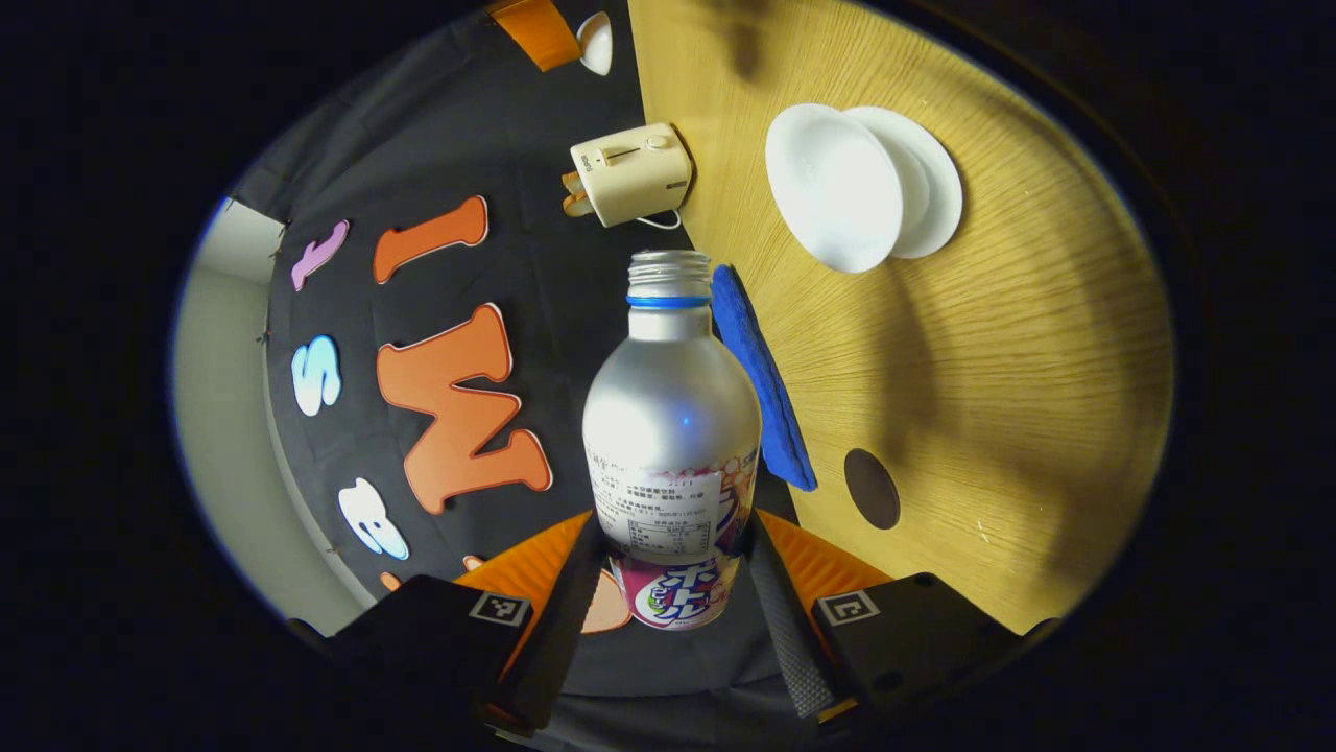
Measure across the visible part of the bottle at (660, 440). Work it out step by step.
Actual size ~ 5.5 cm
Edge pixels: (583, 440), (759, 440)
Apparent size = 759 - 583 = 176 px
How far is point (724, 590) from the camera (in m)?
0.123
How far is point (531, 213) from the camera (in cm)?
50.7
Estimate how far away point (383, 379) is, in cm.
46.9
